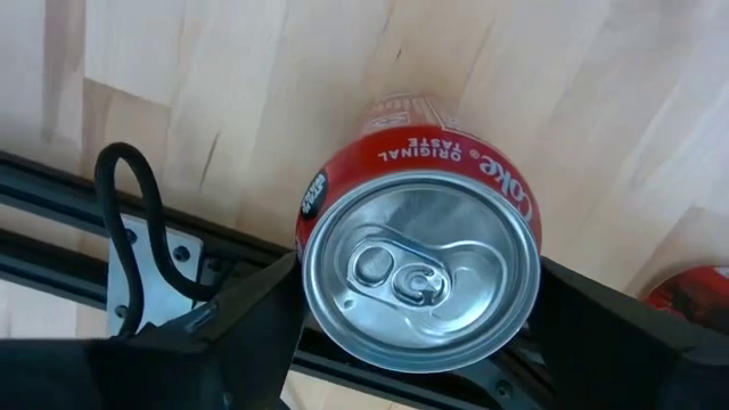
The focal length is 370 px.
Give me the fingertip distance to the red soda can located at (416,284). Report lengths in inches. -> Roughly 0.9 in.
